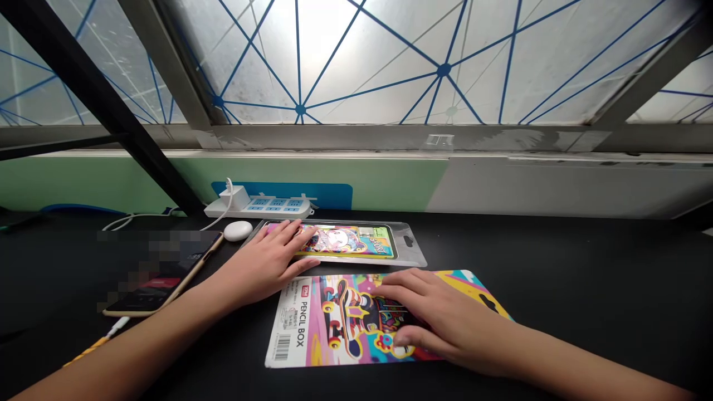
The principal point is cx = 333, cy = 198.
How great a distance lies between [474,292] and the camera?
0.245 meters

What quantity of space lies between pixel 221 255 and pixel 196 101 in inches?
15.90

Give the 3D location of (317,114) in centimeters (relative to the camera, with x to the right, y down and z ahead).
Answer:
(-3.4, -23.5, 37.0)

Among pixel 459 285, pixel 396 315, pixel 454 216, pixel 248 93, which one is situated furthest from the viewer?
pixel 454 216

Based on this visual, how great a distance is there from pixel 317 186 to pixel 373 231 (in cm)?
19.5

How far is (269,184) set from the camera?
0.427 meters

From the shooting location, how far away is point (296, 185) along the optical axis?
0.424 m

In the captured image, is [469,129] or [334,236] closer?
[334,236]

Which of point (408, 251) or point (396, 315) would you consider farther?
point (408, 251)

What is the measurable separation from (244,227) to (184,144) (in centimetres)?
36.0

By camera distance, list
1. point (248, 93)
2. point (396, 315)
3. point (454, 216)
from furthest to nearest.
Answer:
point (454, 216)
point (248, 93)
point (396, 315)

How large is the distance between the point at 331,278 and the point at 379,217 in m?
0.227

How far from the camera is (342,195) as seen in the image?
0.430 m

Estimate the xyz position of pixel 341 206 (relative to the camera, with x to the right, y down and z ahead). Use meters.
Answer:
(0.022, 0.026, 0.452)

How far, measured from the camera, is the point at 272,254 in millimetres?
239

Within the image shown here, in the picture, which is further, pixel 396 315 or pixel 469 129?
pixel 469 129

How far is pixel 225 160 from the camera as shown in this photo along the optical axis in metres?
0.395

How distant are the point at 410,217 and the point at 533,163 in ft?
0.874

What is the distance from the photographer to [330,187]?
0.422 m

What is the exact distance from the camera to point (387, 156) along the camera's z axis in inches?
14.39

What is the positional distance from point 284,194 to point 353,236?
0.231 meters

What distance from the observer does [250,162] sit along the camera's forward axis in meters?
0.393

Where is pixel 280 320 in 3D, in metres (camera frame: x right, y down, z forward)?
(-0.064, 0.198, 0.214)
